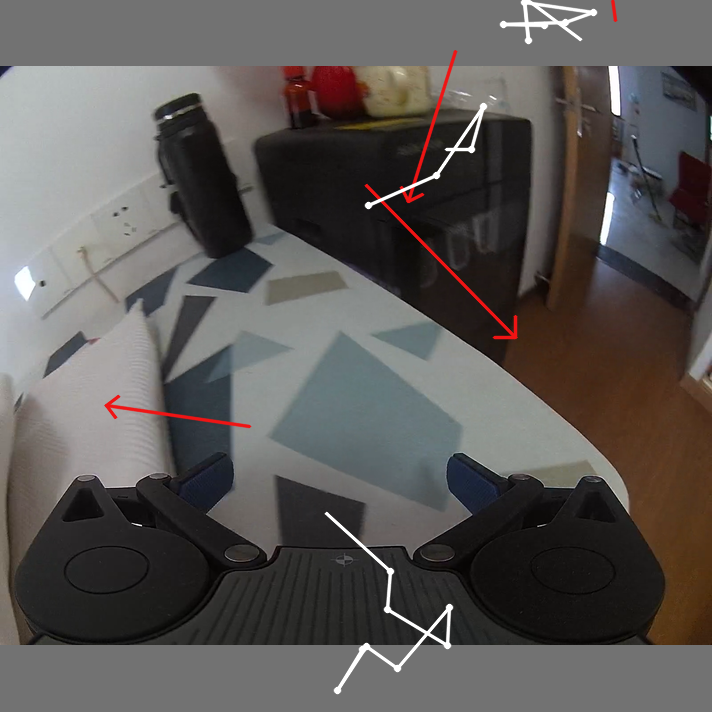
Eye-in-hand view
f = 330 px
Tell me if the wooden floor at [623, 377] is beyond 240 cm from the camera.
no
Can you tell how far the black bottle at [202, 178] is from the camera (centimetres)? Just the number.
35.9
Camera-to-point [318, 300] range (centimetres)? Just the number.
32.3
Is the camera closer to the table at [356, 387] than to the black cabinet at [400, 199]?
yes
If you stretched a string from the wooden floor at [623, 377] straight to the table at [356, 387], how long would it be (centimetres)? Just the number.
133.0
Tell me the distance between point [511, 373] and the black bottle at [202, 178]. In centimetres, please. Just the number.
113.2
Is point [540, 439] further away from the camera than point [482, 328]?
no
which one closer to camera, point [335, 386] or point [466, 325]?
point [335, 386]
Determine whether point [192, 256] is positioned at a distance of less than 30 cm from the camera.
no
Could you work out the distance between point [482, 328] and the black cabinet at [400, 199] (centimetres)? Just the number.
33.1
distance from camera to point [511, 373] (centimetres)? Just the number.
111.0
